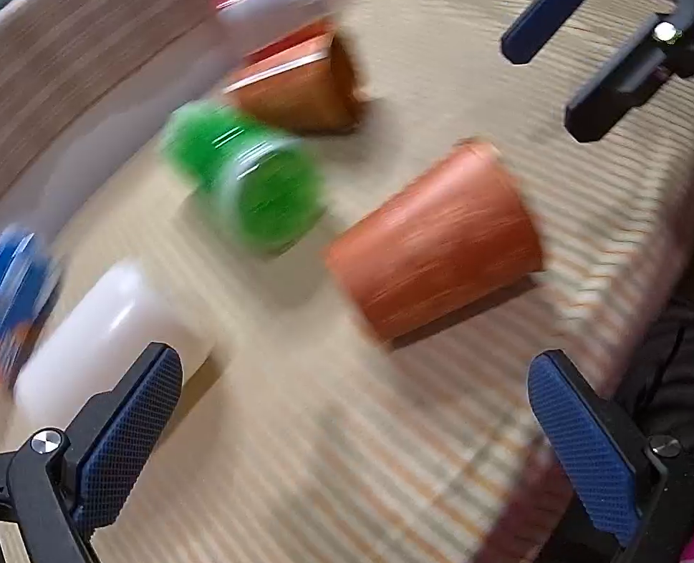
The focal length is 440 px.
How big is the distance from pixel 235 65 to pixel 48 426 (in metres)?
0.390

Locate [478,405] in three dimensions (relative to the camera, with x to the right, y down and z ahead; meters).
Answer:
(0.057, 0.056, 0.185)

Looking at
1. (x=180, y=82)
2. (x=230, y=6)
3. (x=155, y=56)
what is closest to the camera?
(x=230, y=6)

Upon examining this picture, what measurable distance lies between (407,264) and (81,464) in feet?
0.451

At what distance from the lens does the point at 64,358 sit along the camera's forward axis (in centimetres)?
17.6

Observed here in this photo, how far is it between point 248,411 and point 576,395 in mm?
167

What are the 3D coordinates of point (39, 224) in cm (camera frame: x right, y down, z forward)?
(-29.9, -4.7, 35.1)

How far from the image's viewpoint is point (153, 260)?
291 mm

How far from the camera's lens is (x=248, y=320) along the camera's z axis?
9.55 inches

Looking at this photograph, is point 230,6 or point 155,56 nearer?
point 230,6

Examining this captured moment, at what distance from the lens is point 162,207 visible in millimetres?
317

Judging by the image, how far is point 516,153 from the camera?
0.821 ft

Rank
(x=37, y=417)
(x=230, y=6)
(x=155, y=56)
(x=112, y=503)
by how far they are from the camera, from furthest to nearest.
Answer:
(x=155, y=56), (x=230, y=6), (x=37, y=417), (x=112, y=503)

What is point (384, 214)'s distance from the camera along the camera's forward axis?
0.184 meters

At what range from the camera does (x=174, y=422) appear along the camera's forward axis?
22.1cm

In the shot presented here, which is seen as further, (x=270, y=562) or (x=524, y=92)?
(x=524, y=92)

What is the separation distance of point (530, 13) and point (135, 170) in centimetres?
34.5

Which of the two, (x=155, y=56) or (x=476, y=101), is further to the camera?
(x=155, y=56)

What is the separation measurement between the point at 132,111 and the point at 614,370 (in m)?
0.437

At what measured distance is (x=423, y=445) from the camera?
0.183 m

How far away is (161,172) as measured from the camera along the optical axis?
345mm

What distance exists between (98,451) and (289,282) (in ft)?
0.595

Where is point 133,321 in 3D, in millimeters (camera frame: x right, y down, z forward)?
(-97, 20, 186)
